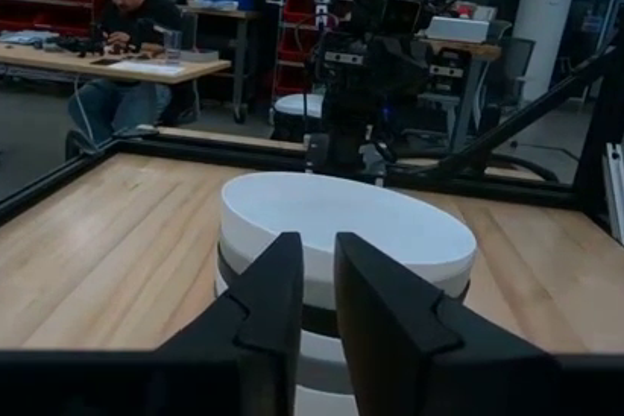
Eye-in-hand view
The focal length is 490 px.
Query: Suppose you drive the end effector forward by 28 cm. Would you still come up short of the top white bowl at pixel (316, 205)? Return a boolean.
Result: false
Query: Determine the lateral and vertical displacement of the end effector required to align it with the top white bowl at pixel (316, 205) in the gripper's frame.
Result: right 1.0 cm / down 6.1 cm
